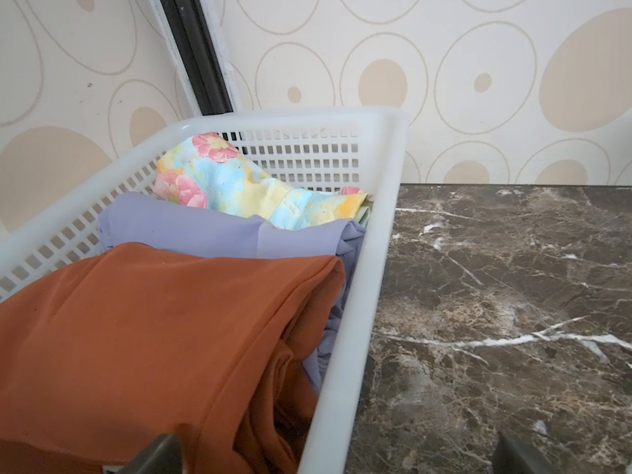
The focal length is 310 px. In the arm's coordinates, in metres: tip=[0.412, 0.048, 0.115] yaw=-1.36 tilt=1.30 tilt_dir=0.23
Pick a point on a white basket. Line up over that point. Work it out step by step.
White basket: pixel (333, 148)
Where the gripper would land: (339, 457)
Error right in the image ≈ -0.006 m
Error up in the image ≈ 0.290 m
Image right, in the arm's axes = (cos(yaw), sin(yaw)) = (cos(-1.36), sin(-1.36)) = (0.209, -0.978)
Image up, in the arm's axes = (-sin(yaw), cos(yaw)) = (0.978, 0.209)
Move = error right × image right + error up × image up = -0.006 × (0.209, -0.978) + 0.290 × (0.978, 0.209) = (0.282, 0.066) m
Goal = tip + move = (0.412, 0.048) + (0.282, 0.066) = (0.694, 0.114) m
Distance to move = √(0.282² + 0.066²) = 0.290 m
Lined up before the move (within 0.02 m)? 0.290 ≥ 0.02, so no
